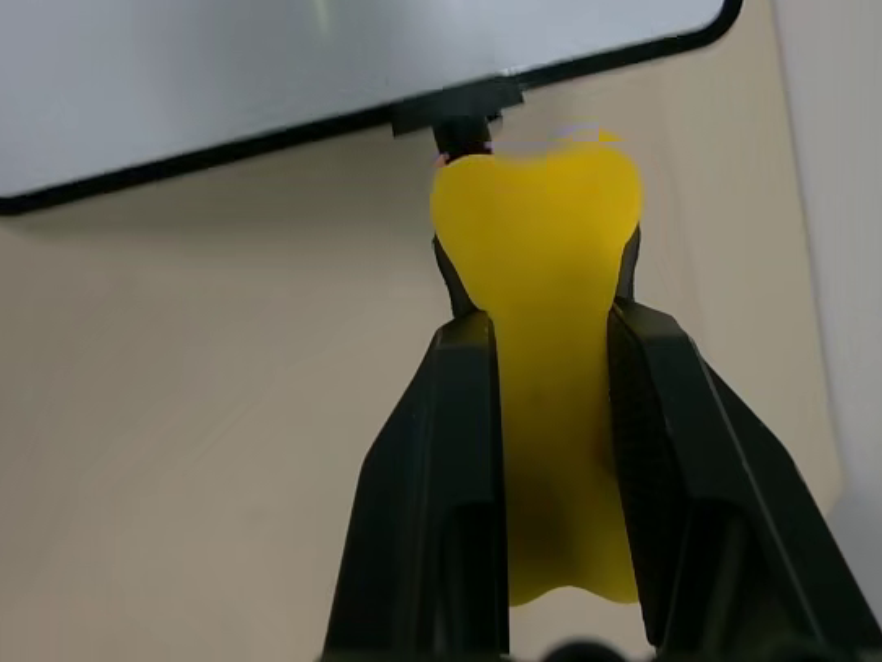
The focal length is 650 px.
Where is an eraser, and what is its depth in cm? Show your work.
Pixel: (537, 303)
Edges: (529, 158), (605, 597)
Apparent size = √((605 - 529)² + (597 - 158)²) = 446 px
True size ≈ 6.5 cm
Distance = focal length · true size / apparent size = 650 · 6.5 / 446 = 9.5 cm
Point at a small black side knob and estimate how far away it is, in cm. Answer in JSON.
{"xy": [461, 132], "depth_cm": 13.6}
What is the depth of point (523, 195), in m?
0.101
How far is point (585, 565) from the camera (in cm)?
8.9
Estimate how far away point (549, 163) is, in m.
0.103
